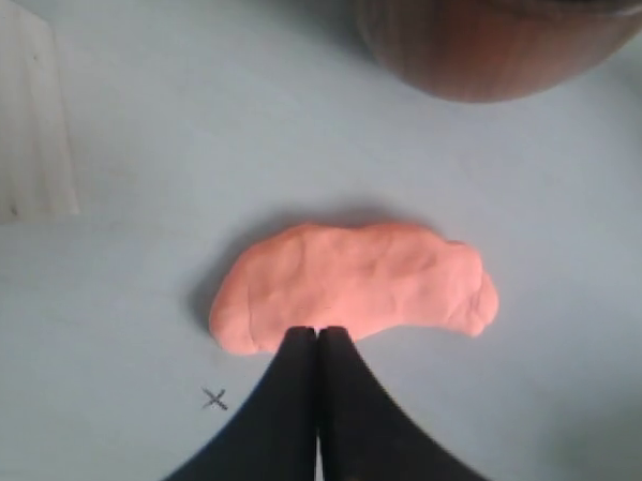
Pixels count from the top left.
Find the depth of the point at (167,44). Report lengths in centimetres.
16.9
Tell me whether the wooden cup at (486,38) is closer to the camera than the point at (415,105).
Yes
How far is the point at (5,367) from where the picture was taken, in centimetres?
17.8
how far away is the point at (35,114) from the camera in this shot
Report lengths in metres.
0.152
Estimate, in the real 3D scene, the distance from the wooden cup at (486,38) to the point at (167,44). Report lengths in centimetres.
10.9
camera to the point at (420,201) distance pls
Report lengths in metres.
0.170
